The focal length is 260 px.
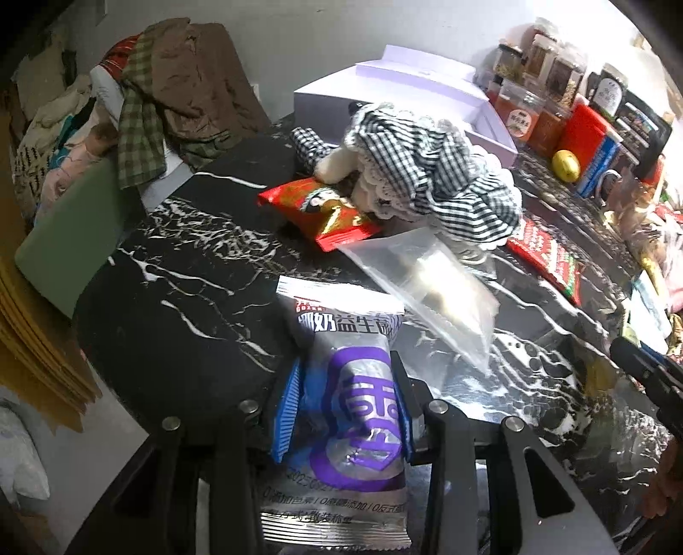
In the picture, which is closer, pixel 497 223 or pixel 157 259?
pixel 497 223

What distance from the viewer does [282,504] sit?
0.056 m

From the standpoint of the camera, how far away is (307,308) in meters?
0.107

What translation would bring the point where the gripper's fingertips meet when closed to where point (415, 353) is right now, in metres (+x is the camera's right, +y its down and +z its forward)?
(0.042, 0.001, 0.005)

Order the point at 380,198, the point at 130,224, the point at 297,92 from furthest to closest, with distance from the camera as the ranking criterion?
the point at 130,224
the point at 297,92
the point at 380,198

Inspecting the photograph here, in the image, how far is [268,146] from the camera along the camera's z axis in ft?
0.792

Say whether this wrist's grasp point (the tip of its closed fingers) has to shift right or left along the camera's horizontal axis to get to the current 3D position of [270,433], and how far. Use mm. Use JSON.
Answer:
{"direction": "left", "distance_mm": 21}

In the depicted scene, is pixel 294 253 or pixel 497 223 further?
pixel 294 253

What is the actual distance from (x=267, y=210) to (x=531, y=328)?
21.3 centimetres

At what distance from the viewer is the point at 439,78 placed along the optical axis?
0.316m

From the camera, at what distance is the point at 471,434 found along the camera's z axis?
61 mm

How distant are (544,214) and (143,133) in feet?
2.612

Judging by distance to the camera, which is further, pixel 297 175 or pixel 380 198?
pixel 297 175

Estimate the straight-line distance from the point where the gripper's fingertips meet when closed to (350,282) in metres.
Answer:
0.047

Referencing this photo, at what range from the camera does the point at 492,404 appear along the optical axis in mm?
121

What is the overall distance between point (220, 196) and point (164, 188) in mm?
524

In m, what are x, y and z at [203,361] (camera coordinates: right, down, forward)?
(-0.074, 0.039, 0.124)

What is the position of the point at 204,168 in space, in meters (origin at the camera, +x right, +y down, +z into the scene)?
(-0.137, -0.121, 0.219)

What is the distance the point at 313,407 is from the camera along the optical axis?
8.9 cm

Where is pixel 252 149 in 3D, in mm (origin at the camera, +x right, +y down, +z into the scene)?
(-93, -148, 238)

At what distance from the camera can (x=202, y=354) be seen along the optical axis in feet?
0.413

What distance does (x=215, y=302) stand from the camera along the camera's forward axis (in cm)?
14.3

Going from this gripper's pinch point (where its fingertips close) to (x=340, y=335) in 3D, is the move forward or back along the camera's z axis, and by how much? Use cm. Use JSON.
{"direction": "back", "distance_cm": 3.0}

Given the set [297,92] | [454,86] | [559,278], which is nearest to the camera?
[559,278]

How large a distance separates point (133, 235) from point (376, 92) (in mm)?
407

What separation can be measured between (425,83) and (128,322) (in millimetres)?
476

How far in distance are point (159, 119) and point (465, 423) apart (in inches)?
30.51
